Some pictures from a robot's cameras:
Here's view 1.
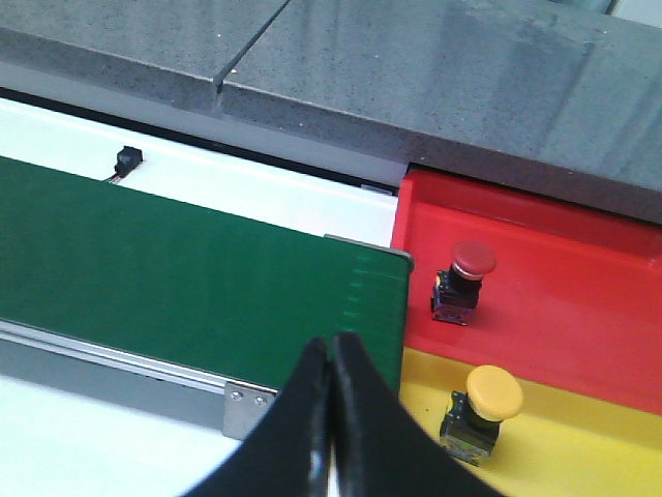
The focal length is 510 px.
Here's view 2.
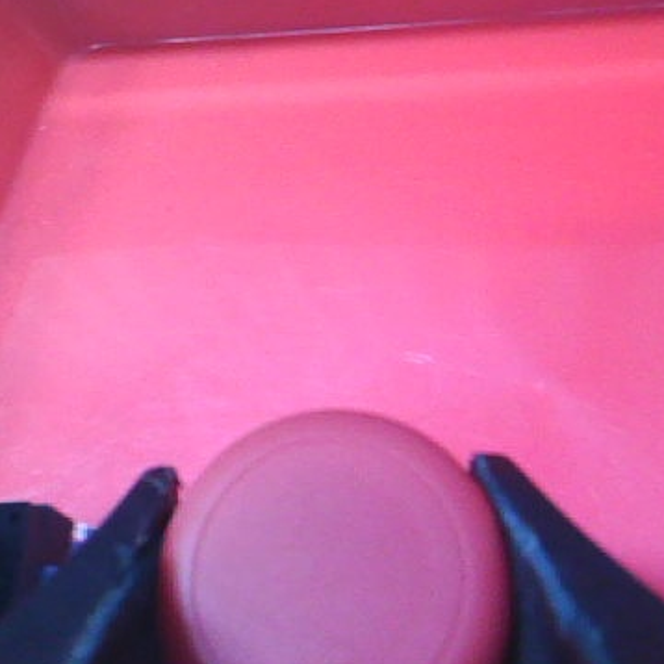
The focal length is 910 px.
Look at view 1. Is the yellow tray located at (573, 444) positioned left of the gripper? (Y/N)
N

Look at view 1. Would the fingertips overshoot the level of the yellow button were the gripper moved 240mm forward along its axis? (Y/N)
Y

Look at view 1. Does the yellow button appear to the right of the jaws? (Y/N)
Y

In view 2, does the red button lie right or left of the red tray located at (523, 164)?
left

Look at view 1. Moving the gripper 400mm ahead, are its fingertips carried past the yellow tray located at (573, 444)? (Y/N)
Y

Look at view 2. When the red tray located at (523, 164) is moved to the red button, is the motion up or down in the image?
down

